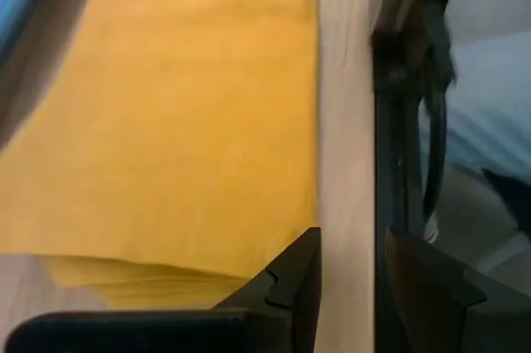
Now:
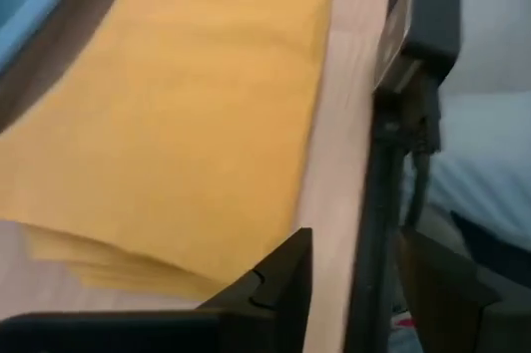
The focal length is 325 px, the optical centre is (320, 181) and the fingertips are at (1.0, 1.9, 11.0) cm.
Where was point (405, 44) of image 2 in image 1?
out of view
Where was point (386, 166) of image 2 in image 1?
[398, 123]
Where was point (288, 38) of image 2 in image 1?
[279, 2]
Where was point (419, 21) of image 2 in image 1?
out of view
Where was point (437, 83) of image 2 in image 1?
[442, 6]
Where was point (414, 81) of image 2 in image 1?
[414, 10]
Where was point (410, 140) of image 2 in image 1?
[419, 82]
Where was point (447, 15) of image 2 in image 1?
out of view
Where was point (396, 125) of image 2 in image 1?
[402, 72]
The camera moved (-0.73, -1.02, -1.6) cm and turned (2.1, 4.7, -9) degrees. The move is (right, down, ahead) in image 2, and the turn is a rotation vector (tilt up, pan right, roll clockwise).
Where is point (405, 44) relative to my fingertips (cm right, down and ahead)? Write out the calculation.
Match in image 1: out of view, so can't triangulate
Depth ≈ 13.5 cm
Right of the camera = (x − centre x) × depth ÷ focal length = (405 − 320) × 13.5 ÷ 325 = 3.5 cm
Down from the camera = (y − centre y) × depth ÷ focal length = (44 − 181) × 13.5 ÷ 325 = -5.7 cm
From the fingertips = (right, down, depth) − fingertips = (3.5, -5.7, 13.5) − (1.0, 1.9, 11.0) = (2.5, -7.6, 2.5) cm
Between the fingers? no
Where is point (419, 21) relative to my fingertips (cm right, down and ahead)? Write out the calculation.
Match in image 1: out of view, so can't triangulate
Depth ≈ 14.0 cm
Right of the camera = (x − centre x) × depth ÷ focal length = (419 − 320) × 14.0 ÷ 325 = 4.3 cm
Down from the camera = (y − centre y) × depth ÷ focal length = (21 − 181) × 14.0 ÷ 325 = -6.9 cm
From the fingertips = (right, down, depth) − fingertips = (4.3, -6.9, 14.0) − (1.0, 1.9, 11.0) = (3.3, -8.8, 3.0) cm
Between the fingers? no
